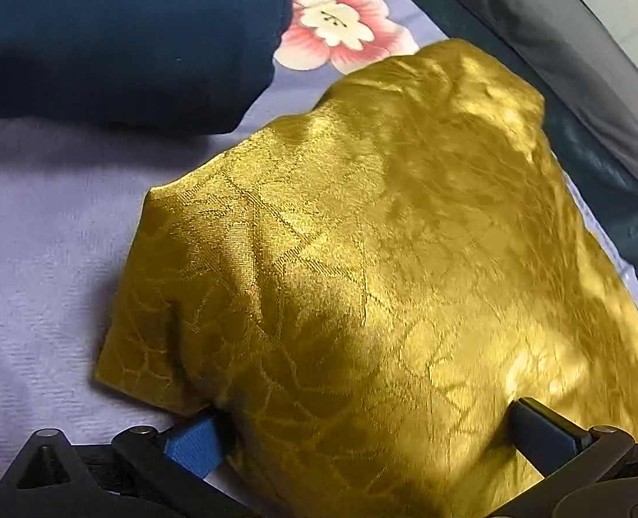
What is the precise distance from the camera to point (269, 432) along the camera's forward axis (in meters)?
0.112

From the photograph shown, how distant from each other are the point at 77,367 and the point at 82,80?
0.093 metres

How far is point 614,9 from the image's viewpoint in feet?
3.222

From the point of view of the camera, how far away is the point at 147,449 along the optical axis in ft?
0.287

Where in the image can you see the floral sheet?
(0,265)

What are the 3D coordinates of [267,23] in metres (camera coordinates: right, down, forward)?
(-0.021, -0.087, 0.143)

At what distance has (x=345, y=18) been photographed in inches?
11.09

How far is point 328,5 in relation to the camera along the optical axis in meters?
0.279

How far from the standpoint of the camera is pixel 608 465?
0.068 meters

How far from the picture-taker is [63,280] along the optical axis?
0.443 ft

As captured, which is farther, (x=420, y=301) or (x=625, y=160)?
(x=625, y=160)

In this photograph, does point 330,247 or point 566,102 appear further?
point 566,102

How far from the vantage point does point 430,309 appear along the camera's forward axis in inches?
4.67

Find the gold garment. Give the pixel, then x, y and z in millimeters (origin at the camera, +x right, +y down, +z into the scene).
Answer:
(393, 265), at (21, 2, 120)

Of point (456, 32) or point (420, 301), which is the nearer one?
point (420, 301)

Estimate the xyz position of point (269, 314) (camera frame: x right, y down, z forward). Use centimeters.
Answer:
(-1.3, 1.4, 11.0)

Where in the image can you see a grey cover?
(549, 52)

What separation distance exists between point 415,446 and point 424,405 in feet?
0.038

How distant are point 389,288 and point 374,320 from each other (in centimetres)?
1.1

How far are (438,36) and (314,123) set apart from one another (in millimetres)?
289
